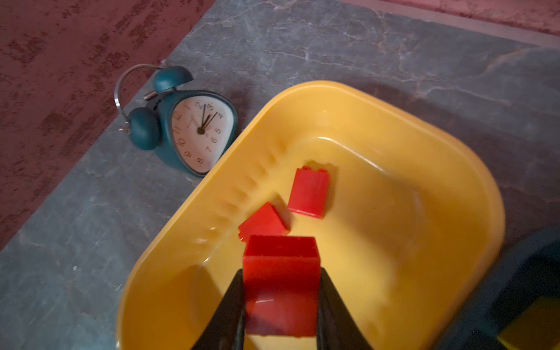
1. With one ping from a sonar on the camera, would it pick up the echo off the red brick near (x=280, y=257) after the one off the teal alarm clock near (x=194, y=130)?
no
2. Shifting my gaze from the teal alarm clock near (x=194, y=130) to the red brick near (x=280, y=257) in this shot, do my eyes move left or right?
right
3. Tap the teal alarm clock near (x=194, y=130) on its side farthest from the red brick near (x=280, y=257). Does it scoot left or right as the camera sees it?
right
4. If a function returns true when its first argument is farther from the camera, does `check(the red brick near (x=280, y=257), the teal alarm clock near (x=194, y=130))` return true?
no
